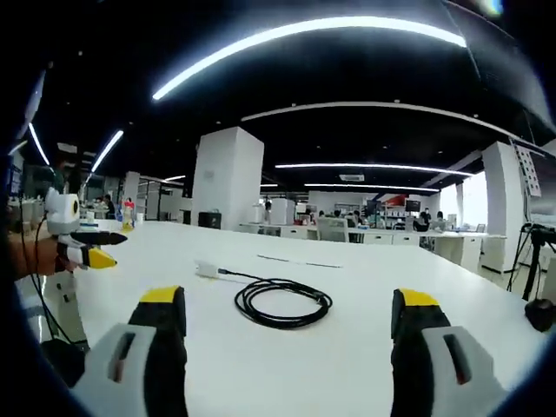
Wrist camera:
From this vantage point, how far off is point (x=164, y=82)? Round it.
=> 1.8 m
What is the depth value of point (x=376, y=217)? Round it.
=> 5.4 m
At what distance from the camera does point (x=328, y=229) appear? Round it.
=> 2.3 m
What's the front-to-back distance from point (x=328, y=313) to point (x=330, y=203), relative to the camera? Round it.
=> 5.3 m
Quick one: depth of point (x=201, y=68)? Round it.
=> 1.5 m
